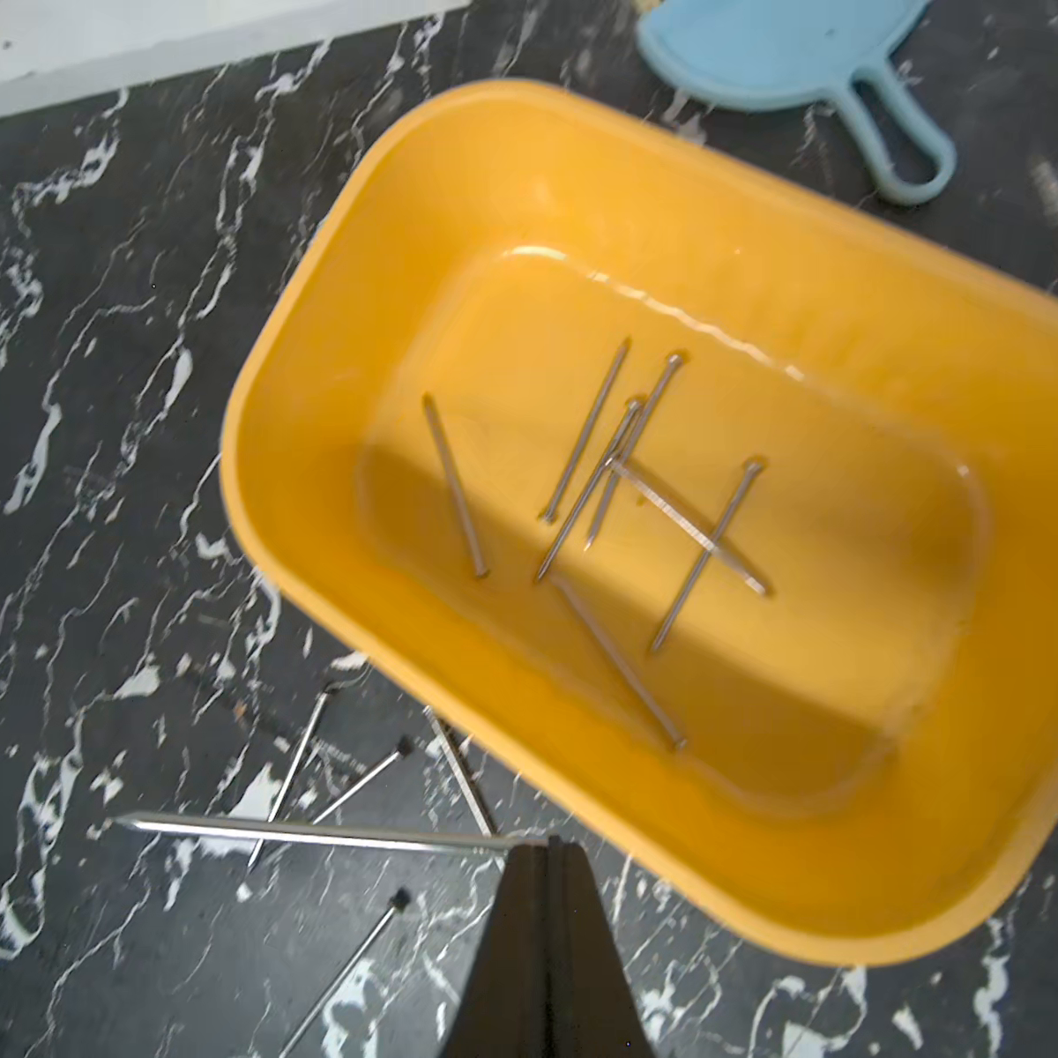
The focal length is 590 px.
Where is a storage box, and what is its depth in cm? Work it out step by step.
Location: (1056, 733)
Edges: (545, 792), (855, 212)
Span in pixels = sqrt((855 - 545)**2 + (792 - 212)**2) = 658 px
Physical span ~ 16.6 cm
Distance = focal length * physical span / span in pixels = 590 * 16.6 / 658 = 14.9 cm
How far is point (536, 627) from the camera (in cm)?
22.5
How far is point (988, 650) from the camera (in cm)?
18.0
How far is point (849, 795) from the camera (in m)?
0.20
